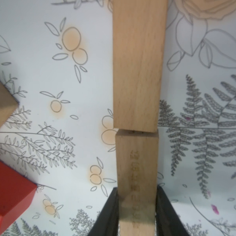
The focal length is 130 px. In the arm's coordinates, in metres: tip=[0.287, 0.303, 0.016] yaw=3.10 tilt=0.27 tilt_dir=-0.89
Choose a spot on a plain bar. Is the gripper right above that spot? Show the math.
Plain bar: pixel (137, 163)
Spot straight below the gripper: (136, 194)
Offset right in the image ≈ 0.002 m
Offset up in the image ≈ 0.029 m
Image right, in the arm's axes = (cos(yaw), sin(yaw)) = (cos(3.10), sin(3.10)) = (-0.999, 0.042)
Image up, in the arm's axes = (-sin(yaw), cos(yaw)) = (-0.042, -0.999)
Move = offset right × image right + offset up × image up = 0.002 × (-0.999, 0.042) + 0.029 × (-0.042, -0.999) = (-0.003, -0.029) m
New position = tip + move = (0.287, 0.303) + (-0.003, -0.029) = (0.284, 0.274) m
Distance to move = √((-0.003)² + (-0.029)²) = 0.029 m
Lined up (within 0.02 m)? 0.029 ≥ 0.02, so no
